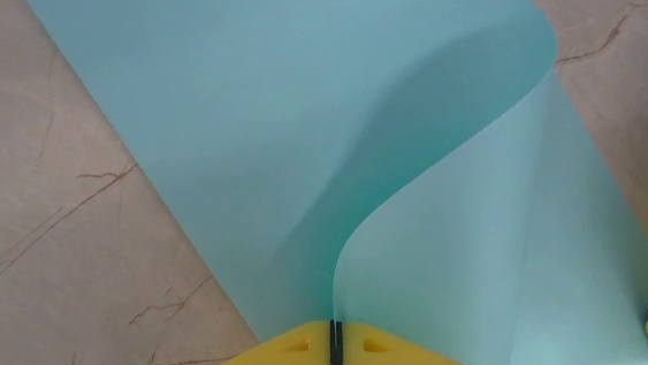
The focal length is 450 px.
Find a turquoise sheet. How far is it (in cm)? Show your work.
Position in the image: (321, 73)
Edges: (193, 243), (536, 8)
Size in pixels = sqrt((536 - 193)**2 + (243 - 8)**2) = 416 px
Physical size ~ 10.0 cm
Distance = focal length * physical size / size in pixels = 450 * 10.0 / 416 = 10.8 cm
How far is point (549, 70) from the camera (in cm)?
11.3
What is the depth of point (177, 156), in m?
0.094
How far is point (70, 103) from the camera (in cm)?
9.0
